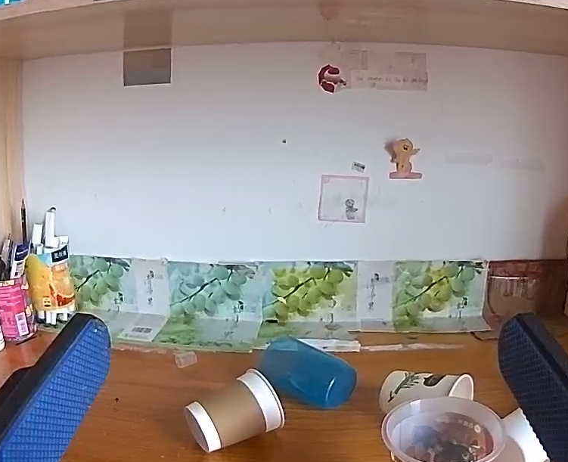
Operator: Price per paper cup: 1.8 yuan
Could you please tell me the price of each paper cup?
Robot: 1.8 yuan
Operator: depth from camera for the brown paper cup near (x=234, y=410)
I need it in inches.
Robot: around 16.9 inches
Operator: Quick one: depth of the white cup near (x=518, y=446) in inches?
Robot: around 13.7 inches
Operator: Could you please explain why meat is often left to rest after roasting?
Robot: Resting lets the juices settle back into the meat, so it stays moist when sliced.
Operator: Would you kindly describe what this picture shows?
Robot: It shows several cups and a clear tub on a desk between two dark blue gripper fingers, with grape pictures and stickers along the white wall behind.
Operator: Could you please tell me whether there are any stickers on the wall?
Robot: Yes, there are.
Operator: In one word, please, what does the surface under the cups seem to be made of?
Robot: Wood
